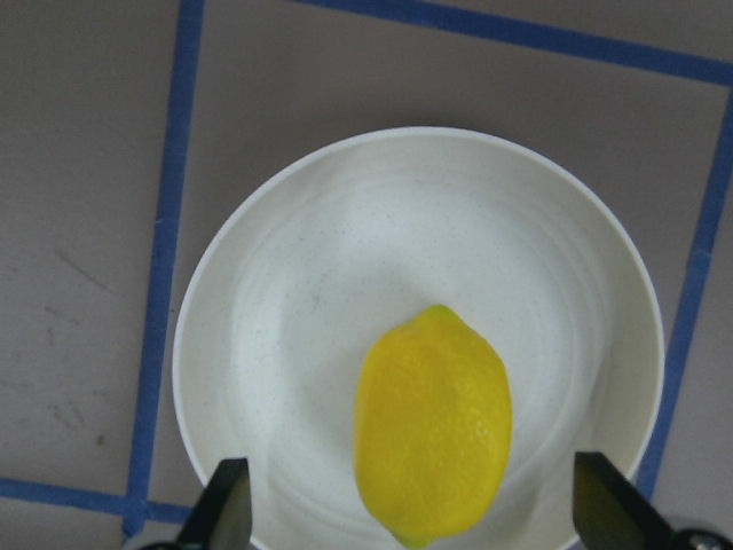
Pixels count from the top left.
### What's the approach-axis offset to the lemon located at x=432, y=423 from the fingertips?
2.3 cm

